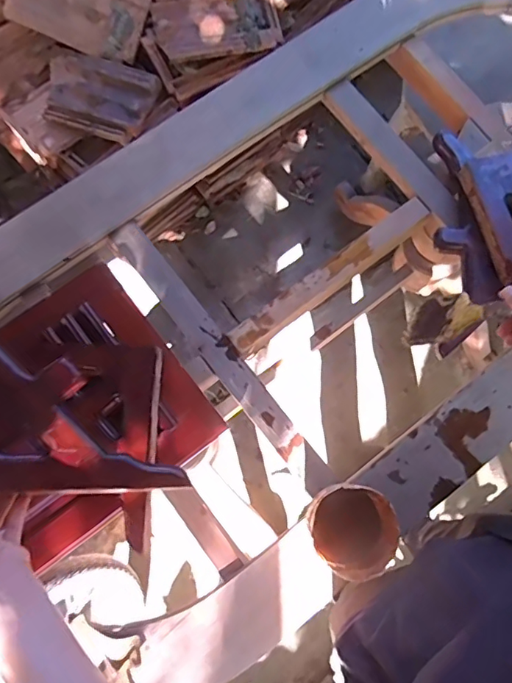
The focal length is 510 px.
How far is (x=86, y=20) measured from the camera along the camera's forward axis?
1.358m

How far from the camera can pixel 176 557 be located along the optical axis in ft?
4.829

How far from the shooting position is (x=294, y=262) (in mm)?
1695

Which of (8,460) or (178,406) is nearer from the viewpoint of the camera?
(8,460)

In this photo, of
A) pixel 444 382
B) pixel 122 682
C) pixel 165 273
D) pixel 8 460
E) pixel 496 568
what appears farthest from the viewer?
pixel 444 382

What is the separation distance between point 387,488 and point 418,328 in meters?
0.268

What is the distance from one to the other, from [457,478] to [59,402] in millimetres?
581

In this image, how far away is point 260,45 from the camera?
4.491 ft

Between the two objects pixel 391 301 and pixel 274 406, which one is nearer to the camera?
pixel 274 406

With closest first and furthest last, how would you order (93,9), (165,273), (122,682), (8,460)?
(8,460) → (122,682) → (165,273) → (93,9)

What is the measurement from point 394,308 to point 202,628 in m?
1.199

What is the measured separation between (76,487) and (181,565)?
1.019m

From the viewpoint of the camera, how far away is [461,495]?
4.788 ft

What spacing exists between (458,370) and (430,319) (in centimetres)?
103.6

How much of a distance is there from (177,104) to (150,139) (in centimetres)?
56.7

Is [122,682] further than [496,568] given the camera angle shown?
Yes

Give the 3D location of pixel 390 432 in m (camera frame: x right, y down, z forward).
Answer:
(0.412, 0.279, 1.506)

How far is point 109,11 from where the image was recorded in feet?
4.421

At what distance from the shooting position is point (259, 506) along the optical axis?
148.1cm

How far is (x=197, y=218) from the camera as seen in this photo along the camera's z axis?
1712mm

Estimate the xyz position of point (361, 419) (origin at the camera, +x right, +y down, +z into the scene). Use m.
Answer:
(0.329, 0.244, 1.543)

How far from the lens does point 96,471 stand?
588 millimetres

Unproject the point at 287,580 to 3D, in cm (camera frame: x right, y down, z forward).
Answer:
(9.3, 70.1, 144.6)
